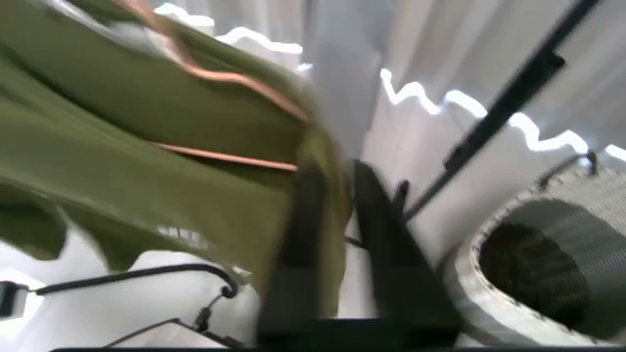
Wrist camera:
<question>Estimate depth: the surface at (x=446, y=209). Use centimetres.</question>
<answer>109.1 cm.</answer>
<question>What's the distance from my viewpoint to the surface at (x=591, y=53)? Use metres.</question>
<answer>0.948 m.</answer>
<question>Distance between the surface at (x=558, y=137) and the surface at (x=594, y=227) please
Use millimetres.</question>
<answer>586 mm.</answer>
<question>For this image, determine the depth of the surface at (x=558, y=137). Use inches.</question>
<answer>48.3 in.</answer>
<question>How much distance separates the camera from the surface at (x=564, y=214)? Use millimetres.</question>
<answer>807 mm.</answer>
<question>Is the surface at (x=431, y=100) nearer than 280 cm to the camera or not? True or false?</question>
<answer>True.</answer>
